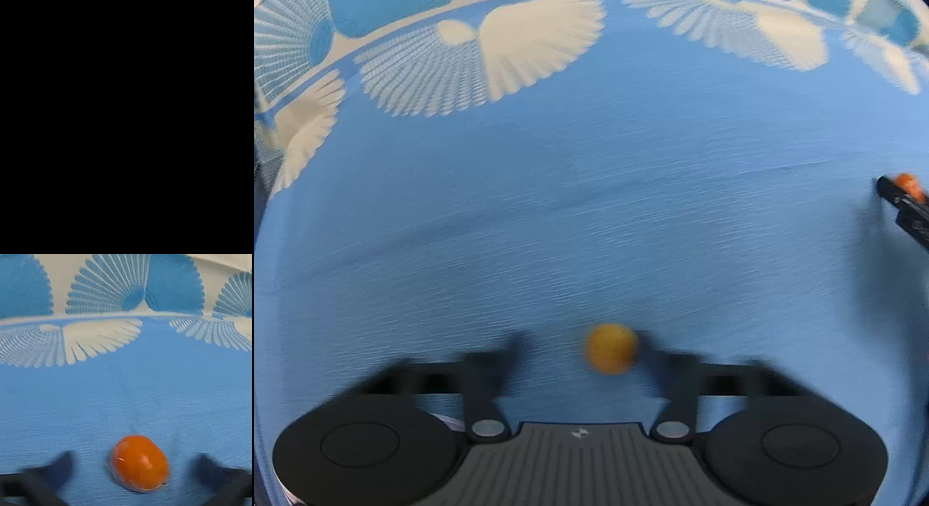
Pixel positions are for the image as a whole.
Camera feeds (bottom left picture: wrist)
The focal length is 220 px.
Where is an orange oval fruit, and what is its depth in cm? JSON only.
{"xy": [139, 462], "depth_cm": 12.8}
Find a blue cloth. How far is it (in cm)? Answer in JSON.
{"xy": [19, 413], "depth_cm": 18.1}
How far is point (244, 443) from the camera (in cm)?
16.4
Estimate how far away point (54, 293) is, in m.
0.327
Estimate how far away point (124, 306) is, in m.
0.373
